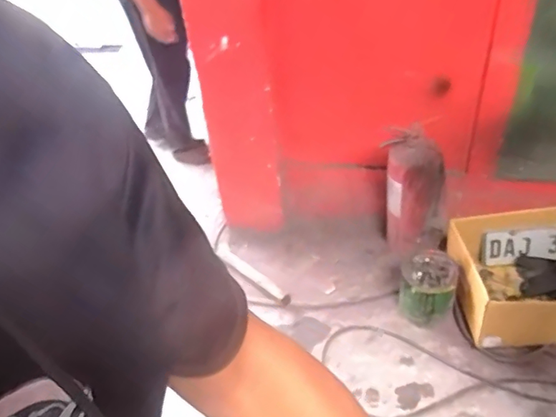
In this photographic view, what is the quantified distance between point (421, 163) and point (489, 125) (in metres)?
0.25

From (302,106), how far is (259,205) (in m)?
0.37

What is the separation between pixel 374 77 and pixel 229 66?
1.410 ft

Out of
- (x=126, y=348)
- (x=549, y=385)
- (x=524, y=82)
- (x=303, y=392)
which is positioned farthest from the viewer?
(x=524, y=82)

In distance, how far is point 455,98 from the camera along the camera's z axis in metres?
1.49

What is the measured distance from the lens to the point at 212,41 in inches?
55.10

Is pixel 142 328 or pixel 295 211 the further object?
pixel 295 211

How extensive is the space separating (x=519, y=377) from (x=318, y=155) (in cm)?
85.5

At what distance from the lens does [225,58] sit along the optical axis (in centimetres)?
140.9

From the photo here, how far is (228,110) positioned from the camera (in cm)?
151.0

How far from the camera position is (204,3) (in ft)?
4.42

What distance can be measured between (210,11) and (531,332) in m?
1.19

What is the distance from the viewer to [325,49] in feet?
4.75

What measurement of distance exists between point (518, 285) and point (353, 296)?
49.1cm

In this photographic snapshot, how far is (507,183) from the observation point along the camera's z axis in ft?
5.15

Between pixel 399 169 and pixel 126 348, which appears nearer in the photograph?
pixel 126 348

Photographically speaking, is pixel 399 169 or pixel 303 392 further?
pixel 399 169

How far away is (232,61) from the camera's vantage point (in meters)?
1.41

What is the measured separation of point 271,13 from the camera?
1360mm

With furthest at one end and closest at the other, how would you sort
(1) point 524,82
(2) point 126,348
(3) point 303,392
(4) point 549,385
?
1. (1) point 524,82
2. (4) point 549,385
3. (3) point 303,392
4. (2) point 126,348

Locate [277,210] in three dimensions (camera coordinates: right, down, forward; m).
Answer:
(0.000, 0.006, 1.699)

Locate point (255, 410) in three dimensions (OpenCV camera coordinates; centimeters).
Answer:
(-1.6, 14.3, 36.0)

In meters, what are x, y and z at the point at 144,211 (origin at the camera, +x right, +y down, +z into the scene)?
(-0.069, 0.002, 0.265)
